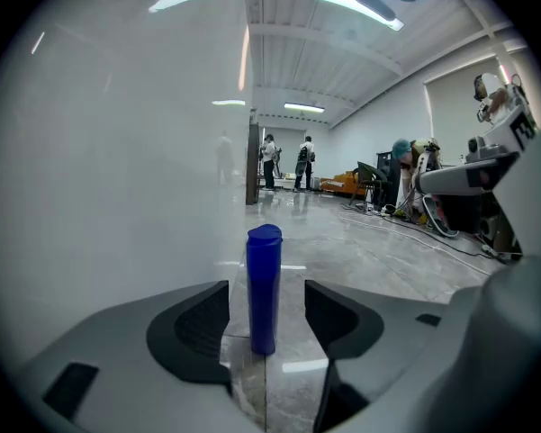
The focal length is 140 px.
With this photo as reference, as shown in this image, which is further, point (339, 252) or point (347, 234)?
point (347, 234)

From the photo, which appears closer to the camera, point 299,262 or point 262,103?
point 299,262

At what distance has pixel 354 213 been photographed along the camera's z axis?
1.247 meters

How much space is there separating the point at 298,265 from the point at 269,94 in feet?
15.553

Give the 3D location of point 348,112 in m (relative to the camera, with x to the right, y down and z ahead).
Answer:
(2.593, -3.427, 3.478)

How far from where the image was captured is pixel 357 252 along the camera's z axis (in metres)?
0.466

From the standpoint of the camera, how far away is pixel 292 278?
0.321 meters

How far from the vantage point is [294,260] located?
1.331 ft

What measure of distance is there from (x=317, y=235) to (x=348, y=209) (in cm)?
109.2

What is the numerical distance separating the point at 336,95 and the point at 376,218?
4159mm

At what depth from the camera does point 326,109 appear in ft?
12.187

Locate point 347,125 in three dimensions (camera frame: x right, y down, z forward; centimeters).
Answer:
(268.4, -319.0, 387.0)

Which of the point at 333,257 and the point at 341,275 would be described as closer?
the point at 341,275

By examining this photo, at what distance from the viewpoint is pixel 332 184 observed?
3961 mm

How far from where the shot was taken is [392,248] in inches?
19.17

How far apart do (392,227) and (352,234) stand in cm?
51.7

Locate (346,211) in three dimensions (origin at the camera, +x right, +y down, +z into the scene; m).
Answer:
(0.782, -0.046, 1.302)

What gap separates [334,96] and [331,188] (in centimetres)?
287.1

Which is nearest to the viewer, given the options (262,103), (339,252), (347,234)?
(339,252)

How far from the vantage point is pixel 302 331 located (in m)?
0.182

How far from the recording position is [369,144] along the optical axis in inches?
118.39

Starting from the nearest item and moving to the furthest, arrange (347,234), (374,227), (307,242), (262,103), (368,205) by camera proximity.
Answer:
(307,242) < (347,234) < (374,227) < (368,205) < (262,103)

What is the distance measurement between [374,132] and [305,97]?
225.0cm
